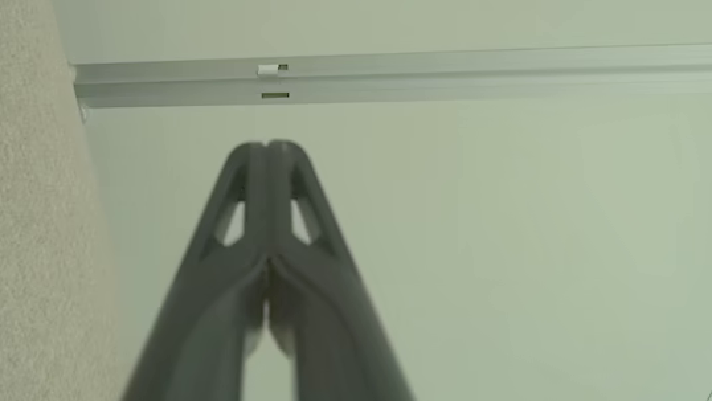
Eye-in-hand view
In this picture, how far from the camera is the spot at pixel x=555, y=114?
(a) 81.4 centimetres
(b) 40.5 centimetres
a
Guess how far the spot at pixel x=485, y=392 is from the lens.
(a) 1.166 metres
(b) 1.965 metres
a
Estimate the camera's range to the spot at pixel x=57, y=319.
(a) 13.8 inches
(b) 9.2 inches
a
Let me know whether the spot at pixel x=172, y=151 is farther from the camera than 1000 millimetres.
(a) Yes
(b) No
b
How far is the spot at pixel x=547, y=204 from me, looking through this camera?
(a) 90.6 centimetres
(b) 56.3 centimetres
a
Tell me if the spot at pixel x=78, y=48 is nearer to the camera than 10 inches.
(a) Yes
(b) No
b
